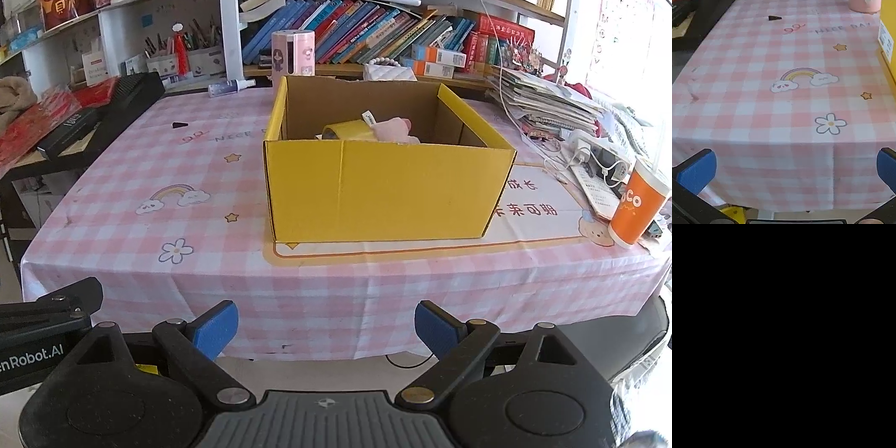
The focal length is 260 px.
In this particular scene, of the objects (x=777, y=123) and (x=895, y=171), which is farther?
(x=777, y=123)

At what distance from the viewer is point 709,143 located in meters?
0.324

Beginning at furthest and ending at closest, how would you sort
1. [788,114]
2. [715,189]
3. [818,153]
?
1. [715,189]
2. [788,114]
3. [818,153]

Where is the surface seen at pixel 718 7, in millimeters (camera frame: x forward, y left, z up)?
(614, 176, 272)

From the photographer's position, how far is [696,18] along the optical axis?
58.2cm

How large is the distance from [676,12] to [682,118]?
351mm

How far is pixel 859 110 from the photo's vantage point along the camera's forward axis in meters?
0.332

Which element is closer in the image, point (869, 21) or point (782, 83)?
point (782, 83)

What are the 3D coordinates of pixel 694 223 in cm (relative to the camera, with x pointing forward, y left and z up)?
(6.5, 2.6, -3.2)

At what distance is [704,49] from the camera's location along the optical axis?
0.502 meters

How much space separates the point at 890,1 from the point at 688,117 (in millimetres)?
361

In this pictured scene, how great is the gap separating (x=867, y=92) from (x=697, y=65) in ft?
1.012

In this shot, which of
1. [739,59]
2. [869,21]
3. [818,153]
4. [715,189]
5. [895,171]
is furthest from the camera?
[869,21]

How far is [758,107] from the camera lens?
35.6 cm

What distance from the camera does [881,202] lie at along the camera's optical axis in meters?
0.394

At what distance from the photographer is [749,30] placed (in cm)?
53.9

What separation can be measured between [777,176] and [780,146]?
69 millimetres

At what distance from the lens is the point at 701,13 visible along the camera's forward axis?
59.2cm

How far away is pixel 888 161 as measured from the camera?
11.7cm

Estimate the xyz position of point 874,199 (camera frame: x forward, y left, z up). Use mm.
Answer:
(388, -148, -148)

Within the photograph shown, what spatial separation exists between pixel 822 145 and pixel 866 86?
4.96 inches

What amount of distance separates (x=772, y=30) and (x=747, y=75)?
16.5 centimetres
